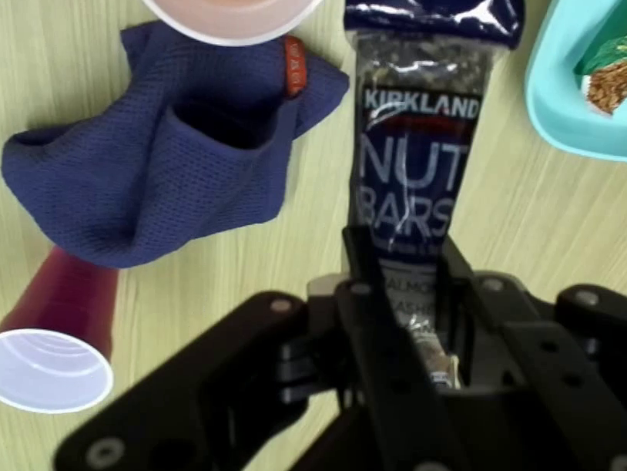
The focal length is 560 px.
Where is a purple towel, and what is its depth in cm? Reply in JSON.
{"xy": [155, 176], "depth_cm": 35.1}
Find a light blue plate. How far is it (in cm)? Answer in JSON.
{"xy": [621, 139], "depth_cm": 42.4}
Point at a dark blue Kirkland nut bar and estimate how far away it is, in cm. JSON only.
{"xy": [430, 21], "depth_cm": 13.4}
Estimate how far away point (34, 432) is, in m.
0.64
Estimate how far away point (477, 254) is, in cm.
50.5
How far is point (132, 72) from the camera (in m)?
0.38
